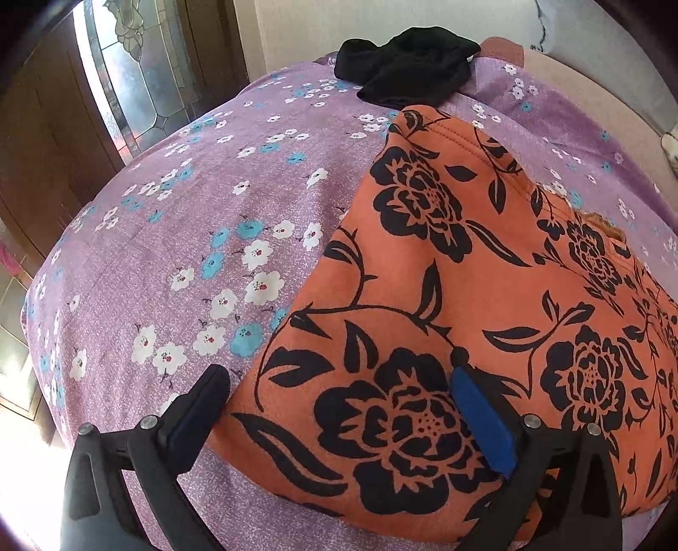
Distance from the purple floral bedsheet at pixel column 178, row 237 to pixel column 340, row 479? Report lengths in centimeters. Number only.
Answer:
21.0
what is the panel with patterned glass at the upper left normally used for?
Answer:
it lets daylight in while adding some decoration.
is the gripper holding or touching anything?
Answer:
it's open and doesn't seem to be gripping anything
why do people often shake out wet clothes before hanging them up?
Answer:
it helps get rid of wrinkles so they dry smoother.
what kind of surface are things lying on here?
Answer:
they're on a soft padded surface covered with a flowery cloth.
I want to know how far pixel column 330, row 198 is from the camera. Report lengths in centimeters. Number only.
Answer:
19.4
